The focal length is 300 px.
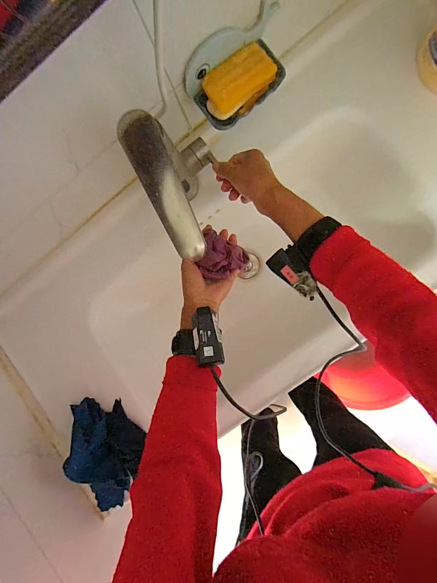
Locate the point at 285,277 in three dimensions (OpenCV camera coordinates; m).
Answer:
(0.085, -0.018, 0.382)

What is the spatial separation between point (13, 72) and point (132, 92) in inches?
5.85

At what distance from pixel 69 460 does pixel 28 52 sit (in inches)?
22.68

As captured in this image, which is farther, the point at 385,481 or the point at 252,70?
the point at 252,70

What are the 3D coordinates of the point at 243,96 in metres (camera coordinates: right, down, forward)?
(0.036, -0.283, 0.437)

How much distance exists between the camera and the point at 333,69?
52.4 centimetres

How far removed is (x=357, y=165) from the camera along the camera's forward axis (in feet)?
1.874

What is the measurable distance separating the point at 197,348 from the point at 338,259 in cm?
19.0

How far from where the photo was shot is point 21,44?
255 mm

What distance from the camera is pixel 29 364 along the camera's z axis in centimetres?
60.3

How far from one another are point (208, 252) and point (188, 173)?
0.488 ft

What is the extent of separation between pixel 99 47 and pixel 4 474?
61.7 cm

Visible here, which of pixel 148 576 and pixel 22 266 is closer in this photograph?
pixel 148 576

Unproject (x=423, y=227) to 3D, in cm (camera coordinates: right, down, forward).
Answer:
(35.3, -11.0, 51.8)

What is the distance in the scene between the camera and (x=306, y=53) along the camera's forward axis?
522mm

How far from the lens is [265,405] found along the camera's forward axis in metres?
0.544

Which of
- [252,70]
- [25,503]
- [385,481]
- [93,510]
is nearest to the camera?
[385,481]

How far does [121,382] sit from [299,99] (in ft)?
2.074

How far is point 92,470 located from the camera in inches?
21.17

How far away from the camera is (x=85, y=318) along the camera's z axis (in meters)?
0.596

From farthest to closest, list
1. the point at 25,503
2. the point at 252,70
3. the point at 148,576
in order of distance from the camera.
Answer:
the point at 25,503, the point at 252,70, the point at 148,576

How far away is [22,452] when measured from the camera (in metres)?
0.538
